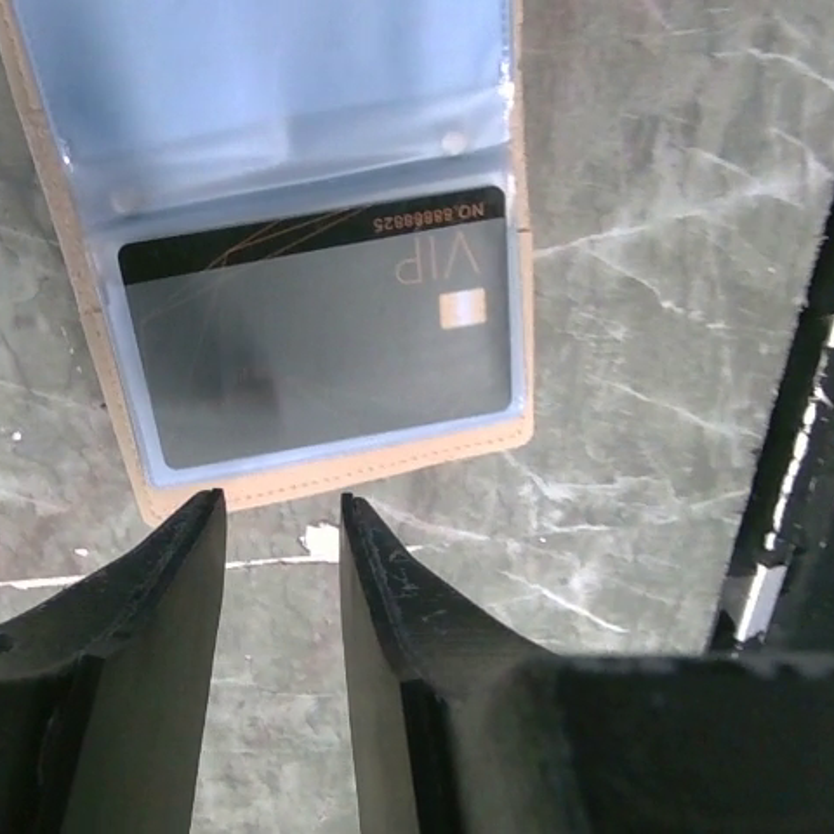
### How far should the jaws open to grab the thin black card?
5.4 cm.

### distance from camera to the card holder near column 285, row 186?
15.8 cm.

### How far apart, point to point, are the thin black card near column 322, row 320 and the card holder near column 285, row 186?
3.1 cm.

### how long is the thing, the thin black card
8.6 cm.

